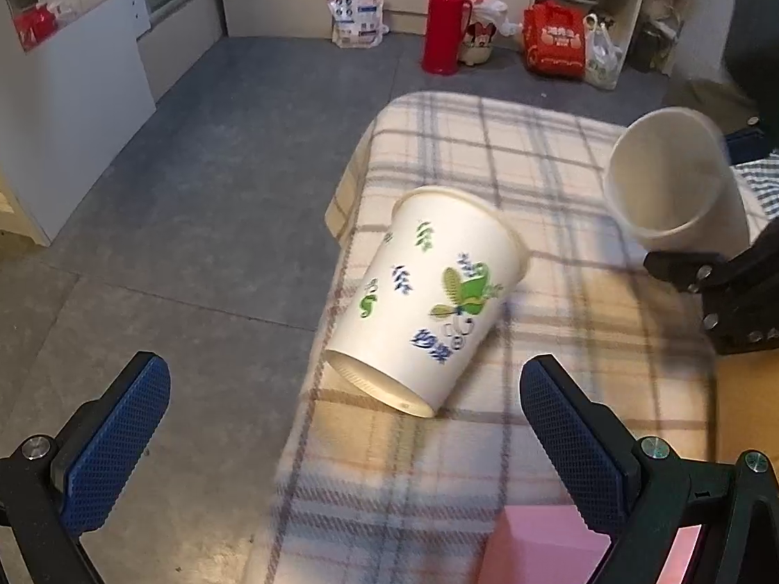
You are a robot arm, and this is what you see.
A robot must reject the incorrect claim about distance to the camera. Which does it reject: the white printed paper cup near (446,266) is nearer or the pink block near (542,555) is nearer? The white printed paper cup is nearer.
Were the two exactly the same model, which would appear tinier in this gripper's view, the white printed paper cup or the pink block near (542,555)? The white printed paper cup.
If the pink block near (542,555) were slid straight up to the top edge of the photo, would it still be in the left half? No.
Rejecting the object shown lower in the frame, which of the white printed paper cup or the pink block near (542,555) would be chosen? The white printed paper cup.
